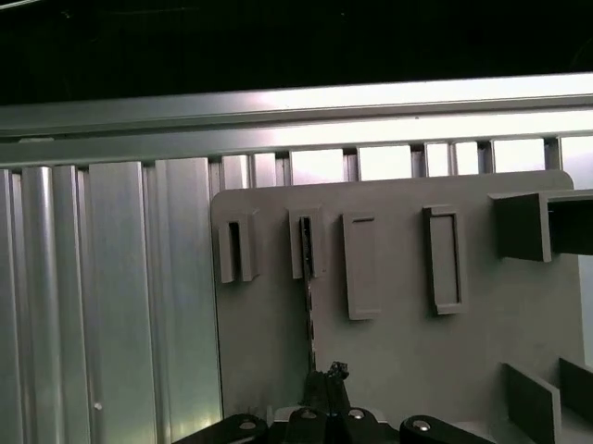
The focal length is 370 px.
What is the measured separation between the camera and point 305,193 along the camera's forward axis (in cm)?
20.7

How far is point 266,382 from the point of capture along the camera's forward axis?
21.0cm

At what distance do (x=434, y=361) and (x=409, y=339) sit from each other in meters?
0.02

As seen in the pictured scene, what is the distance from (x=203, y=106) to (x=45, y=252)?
4.97 inches

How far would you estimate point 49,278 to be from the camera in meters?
0.21

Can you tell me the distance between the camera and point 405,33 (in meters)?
0.82

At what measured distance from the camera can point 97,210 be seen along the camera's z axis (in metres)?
0.21

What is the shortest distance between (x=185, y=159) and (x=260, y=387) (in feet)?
0.45

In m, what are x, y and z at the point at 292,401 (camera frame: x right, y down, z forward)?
(-0.002, 0.100, 0.210)

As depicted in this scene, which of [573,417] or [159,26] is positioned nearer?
[573,417]

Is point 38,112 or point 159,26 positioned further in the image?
point 159,26

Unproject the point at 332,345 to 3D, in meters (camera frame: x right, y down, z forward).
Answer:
(0.021, 0.067, 0.209)

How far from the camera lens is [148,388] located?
215 millimetres

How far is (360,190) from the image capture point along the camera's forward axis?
0.21m

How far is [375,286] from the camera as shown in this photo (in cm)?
20.0

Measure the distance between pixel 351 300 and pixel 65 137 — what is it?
7.51 inches

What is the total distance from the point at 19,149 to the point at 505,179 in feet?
0.92

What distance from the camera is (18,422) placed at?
0.706 feet

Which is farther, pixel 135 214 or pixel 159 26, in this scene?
pixel 159 26

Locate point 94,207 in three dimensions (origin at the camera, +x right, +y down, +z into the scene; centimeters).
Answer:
(-11.7, -1.1, 21.3)

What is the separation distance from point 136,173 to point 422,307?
18.2cm
